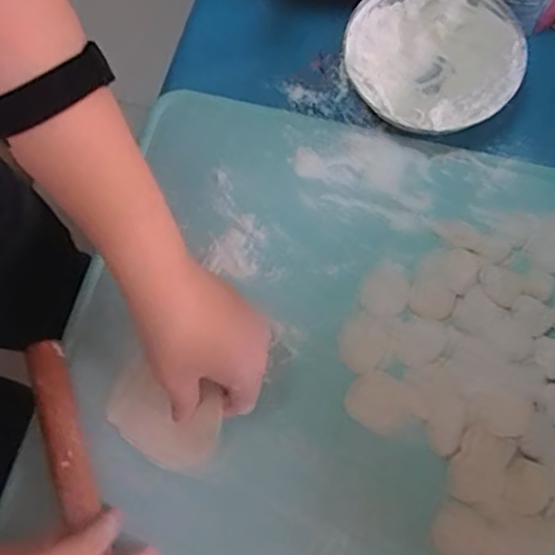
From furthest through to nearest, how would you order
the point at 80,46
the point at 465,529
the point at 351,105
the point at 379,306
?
the point at 351,105
the point at 379,306
the point at 465,529
the point at 80,46

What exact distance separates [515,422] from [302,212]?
22.3 centimetres

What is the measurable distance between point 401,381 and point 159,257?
19.9cm

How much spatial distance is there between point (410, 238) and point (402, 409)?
0.130 m

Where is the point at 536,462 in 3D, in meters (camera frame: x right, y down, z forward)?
(0.179, 0.127, 0.451)

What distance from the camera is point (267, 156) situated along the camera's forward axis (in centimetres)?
54.5

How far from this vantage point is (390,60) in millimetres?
532

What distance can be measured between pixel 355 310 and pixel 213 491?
162 mm

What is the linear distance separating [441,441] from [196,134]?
1.022ft

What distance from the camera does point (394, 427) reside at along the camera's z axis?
1.562 ft

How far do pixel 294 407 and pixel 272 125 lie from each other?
23.2 cm

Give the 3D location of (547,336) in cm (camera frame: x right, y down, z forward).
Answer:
(19.8, 4.3, 47.5)

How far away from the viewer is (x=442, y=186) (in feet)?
1.711

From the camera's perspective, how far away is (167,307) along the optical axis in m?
0.411

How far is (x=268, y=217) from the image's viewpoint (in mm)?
529

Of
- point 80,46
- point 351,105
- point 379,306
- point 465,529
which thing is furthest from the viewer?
point 351,105

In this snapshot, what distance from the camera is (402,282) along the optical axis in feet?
1.644

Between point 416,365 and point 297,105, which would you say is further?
point 297,105

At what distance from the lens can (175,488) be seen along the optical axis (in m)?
0.483

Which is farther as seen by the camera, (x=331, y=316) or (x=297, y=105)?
(x=297, y=105)

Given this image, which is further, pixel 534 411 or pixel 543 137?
pixel 543 137

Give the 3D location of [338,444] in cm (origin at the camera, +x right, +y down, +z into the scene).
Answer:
(4.4, 11.9, 48.1)

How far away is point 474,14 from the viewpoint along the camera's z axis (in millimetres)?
521
